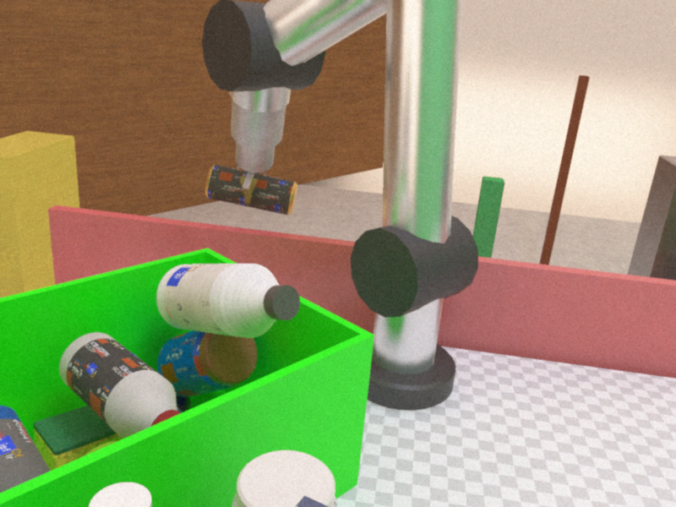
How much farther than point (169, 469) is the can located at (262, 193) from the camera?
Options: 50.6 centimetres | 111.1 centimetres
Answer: 50.6 centimetres
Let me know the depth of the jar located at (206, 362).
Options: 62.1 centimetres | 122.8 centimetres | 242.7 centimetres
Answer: 62.1 centimetres
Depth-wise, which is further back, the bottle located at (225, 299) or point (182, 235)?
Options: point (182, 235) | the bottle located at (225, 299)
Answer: point (182, 235)
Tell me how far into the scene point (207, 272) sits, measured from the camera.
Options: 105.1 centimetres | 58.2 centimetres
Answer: 58.2 centimetres
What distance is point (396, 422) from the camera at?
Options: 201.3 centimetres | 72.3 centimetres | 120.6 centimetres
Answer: 72.3 centimetres
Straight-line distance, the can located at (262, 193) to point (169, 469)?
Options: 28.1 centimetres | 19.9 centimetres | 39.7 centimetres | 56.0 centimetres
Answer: 56.0 centimetres
